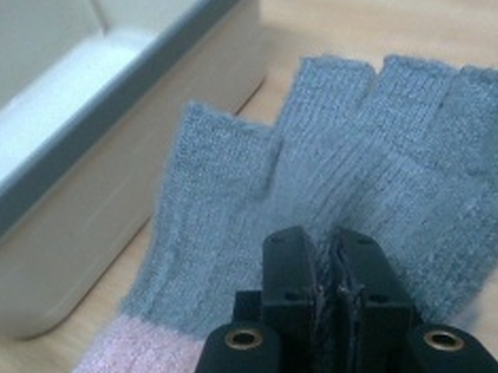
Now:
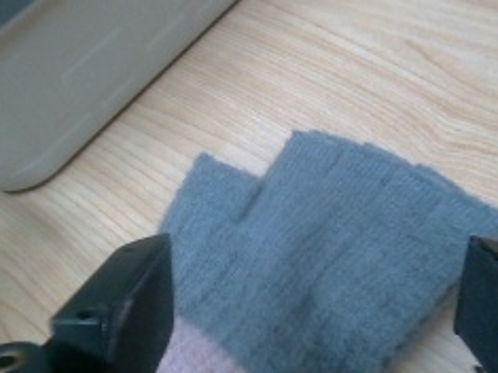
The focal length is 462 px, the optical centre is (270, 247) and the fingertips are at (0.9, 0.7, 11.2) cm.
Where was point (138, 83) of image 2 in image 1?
[143, 218]
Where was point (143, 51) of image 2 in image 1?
[145, 189]
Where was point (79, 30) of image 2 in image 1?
[98, 185]
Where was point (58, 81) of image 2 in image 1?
[77, 232]
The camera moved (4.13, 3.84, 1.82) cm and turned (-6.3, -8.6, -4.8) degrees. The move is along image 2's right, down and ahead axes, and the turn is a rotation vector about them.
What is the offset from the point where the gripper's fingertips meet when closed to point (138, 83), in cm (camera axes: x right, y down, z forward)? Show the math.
Same point in image 1: (143, 218)
Lens distortion: small
Corrected for the turn = (143, 218) rotated by (6.3, 8.6, 4.8) degrees = (219, 160)
Parallax in x = 219 - 138 = 81 px
Pixels from centre = 219 - 270 = -51 px
Depth = (focal length * move right - pixels from centre * move ahead) / parallax = (462 * 4.13 - (-51) * 1.82) / 81 = (1908.06 - (-92.82)) / 81 = 2000.88 / 81 = 24.7 cm
Right of the camera = (x - centre x) * depth / focal length = (138 - 270) * 24.7 / 462 = -7.1 cm
Down from the camera = (y - centre y) * depth / focal length = (83 - 247) * 24.7 / 462 = -8.8 cm
From the fingertips = (right, down, depth) - fingertips = (-7.1, -8.8, 24.7) - (0.9, 0.7, 11.2) = (-8.0, -9.5, 13.5) cm
Between the fingers? no
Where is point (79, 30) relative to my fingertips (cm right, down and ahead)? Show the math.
Same point in image 1: (98, 185)
Lens distortion: small
Corrected for the turn = (98, 185) rotated by (6.3, 8.6, 4.8) degrees = (178, 125)
Parallax in x = 178 - 79 = 99 px
Pixels from centre = 178 - 270 = -92 px
Depth = (focal length * move right - pixels from centre * move ahead) / parallax = (462 * 4.13 - (-92) * 1.82) / 99 = (1908.06 - (-167.44)) / 99 = 2075.5 / 99 = 21.0 cm
Right of the camera = (x - centre x) * depth / focal length = (79 - 270) * 21.0 / 462 = -8.7 cm
Down from the camera = (y - centre y) * depth / focal length = (30 - 247) * 21.0 / 462 = -9.9 cm
From the fingertips = (right, down, depth) - fingertips = (-8.7, -9.9, 21.0) - (0.9, 0.7, 11.2) = (-9.6, -10.6, 9.8) cm
Between the fingers? no
